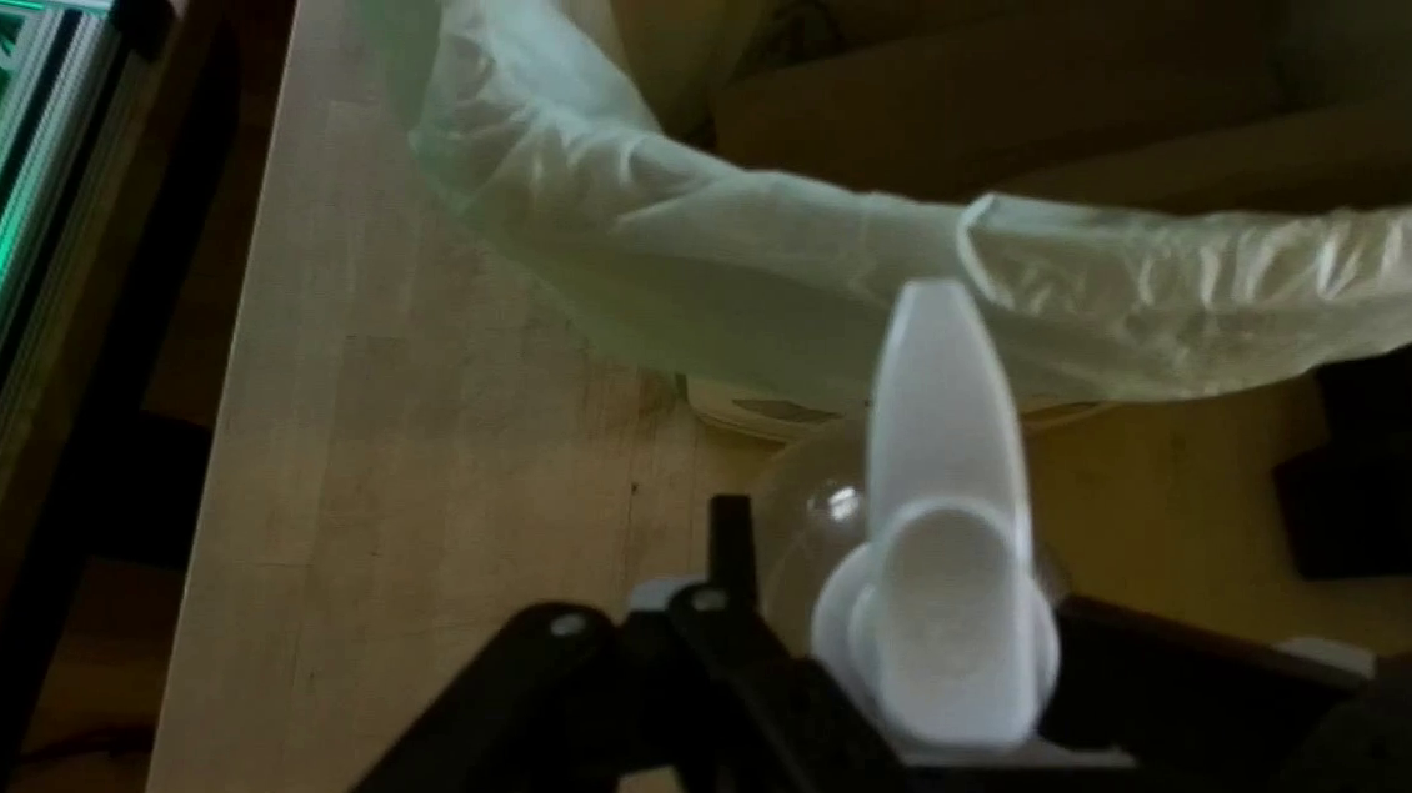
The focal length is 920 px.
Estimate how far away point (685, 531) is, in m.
0.348
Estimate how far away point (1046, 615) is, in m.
0.124
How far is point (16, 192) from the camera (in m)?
0.456
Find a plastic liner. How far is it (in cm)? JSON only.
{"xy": [805, 244], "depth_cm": 14.7}
